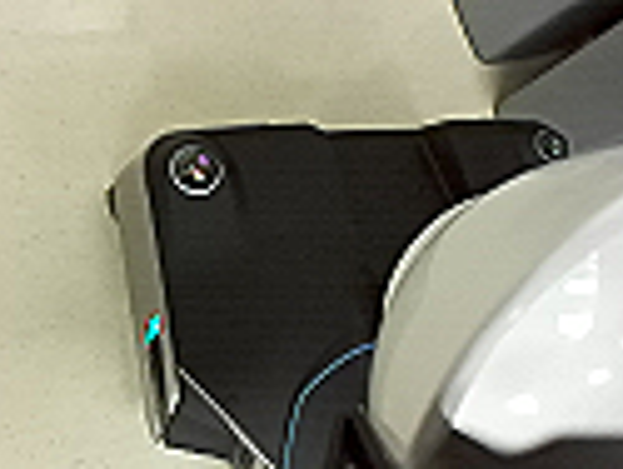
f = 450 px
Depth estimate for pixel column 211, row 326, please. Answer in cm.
44.0 cm
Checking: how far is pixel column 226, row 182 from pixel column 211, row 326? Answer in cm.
15.6 cm
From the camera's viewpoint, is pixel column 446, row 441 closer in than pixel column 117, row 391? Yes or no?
Yes
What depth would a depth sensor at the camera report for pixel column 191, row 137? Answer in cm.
49.7 cm
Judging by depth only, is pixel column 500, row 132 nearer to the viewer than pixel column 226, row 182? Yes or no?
No
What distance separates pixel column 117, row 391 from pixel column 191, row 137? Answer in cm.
42.7 cm
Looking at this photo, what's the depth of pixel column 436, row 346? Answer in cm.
14.1 cm
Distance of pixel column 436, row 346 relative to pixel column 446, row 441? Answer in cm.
2.7 cm
